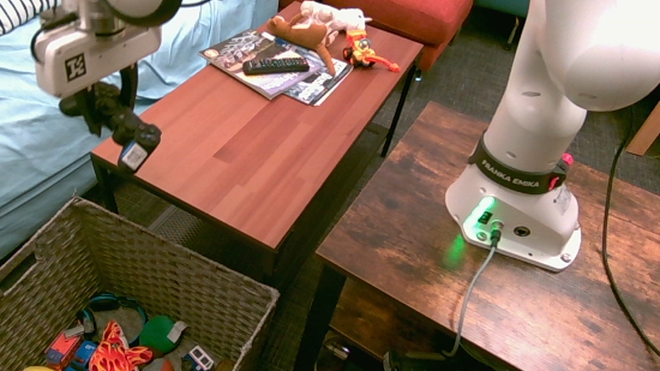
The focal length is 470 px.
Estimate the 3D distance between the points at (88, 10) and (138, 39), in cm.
11.0
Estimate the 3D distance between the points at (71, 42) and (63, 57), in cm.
2.1
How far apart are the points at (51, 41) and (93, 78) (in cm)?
7.9
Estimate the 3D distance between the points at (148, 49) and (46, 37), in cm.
16.7
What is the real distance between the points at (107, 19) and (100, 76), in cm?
8.8
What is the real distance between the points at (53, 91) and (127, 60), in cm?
12.5
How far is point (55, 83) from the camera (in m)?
0.588
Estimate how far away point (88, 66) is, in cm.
62.0
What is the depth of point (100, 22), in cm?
58.4
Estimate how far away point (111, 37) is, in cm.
61.6
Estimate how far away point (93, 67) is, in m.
0.628
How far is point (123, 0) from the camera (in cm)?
47.2
